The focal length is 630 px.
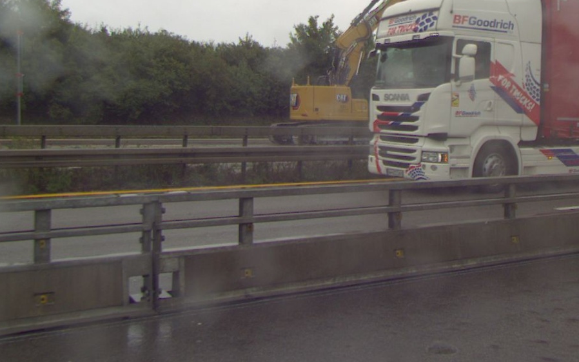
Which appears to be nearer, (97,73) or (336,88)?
(336,88)

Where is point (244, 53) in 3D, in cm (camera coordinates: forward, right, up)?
(4183, -302, 816)

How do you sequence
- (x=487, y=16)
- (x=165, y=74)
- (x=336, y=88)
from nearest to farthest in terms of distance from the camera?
(x=487, y=16) → (x=336, y=88) → (x=165, y=74)

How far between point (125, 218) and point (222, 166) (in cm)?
528

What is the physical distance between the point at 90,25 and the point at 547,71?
1254 inches

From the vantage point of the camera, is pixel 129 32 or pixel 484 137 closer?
pixel 484 137

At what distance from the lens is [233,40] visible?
144 feet

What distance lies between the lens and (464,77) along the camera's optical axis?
1197 cm

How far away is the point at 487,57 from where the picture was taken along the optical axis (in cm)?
1167

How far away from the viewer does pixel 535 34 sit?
12136 millimetres

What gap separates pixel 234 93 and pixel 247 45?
4.27 meters

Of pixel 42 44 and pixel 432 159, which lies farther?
pixel 42 44

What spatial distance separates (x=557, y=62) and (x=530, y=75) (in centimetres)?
80

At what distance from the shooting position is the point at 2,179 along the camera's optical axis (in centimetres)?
1152

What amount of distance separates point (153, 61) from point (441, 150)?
27.8 m

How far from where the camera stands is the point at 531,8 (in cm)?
1207

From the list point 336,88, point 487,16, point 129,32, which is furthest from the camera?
point 129,32

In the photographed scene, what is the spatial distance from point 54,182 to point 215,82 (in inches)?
1087

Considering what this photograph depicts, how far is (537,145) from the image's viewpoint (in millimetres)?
12518

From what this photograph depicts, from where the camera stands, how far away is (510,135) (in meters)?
12.0

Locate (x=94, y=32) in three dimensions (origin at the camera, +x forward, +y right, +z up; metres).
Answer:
(38.86, -11.93, 8.78)

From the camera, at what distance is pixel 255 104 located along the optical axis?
4098cm

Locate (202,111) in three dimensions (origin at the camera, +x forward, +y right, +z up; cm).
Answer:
(3920, -536, 416)
